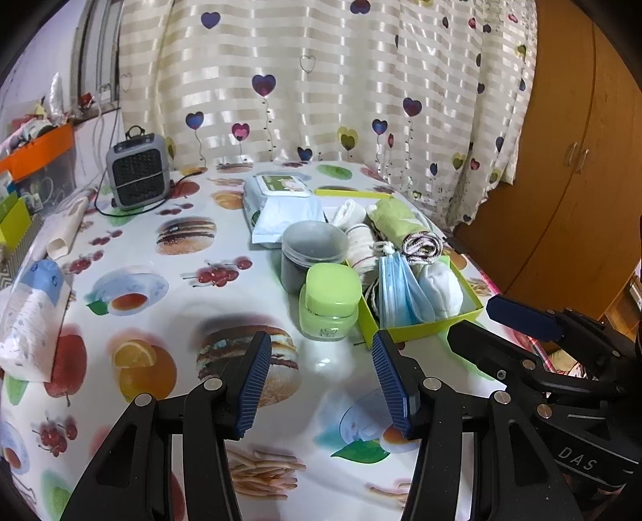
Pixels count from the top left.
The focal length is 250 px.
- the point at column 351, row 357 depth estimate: 22.3 centimeters
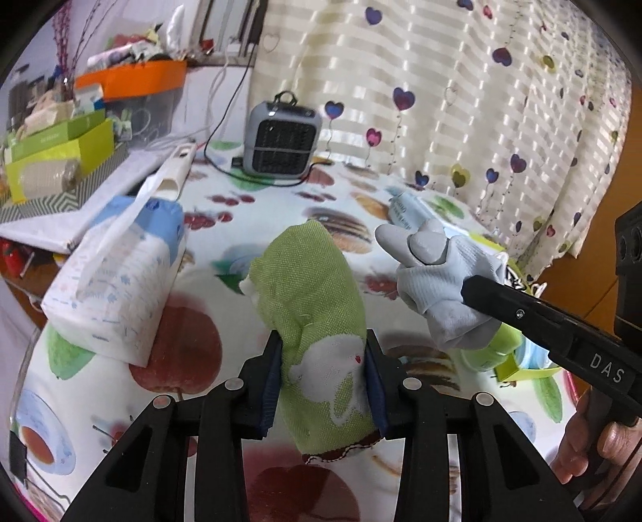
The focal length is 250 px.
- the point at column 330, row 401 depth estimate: 9.0 centimeters
